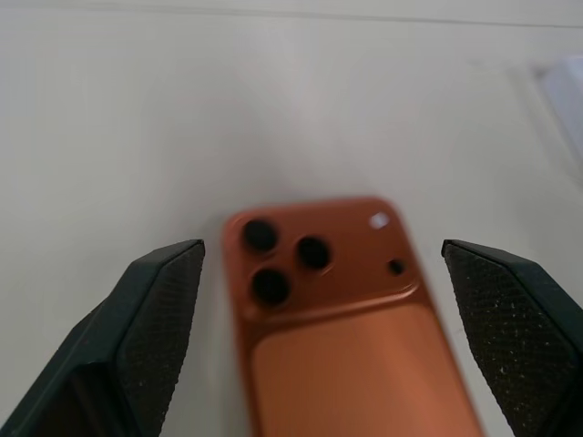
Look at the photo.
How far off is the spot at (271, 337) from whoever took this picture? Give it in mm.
approximately 111 mm
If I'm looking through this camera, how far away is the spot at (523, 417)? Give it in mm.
approximately 68 mm
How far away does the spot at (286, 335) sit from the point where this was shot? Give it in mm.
approximately 112 mm
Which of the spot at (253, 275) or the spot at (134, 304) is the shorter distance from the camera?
the spot at (134, 304)
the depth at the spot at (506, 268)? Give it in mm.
approximately 74 mm
